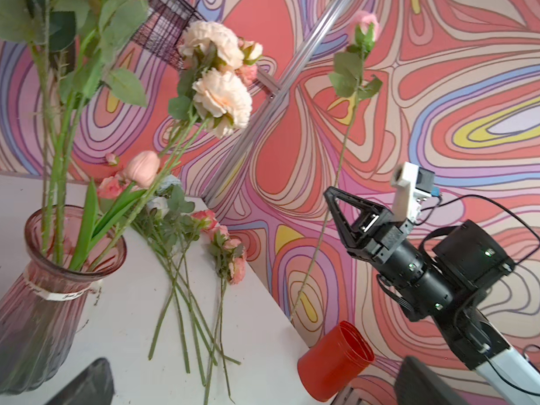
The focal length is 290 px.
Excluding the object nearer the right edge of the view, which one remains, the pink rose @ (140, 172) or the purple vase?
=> the purple vase
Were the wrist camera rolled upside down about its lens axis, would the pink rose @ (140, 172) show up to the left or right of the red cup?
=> right
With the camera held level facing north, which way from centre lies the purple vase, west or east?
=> west
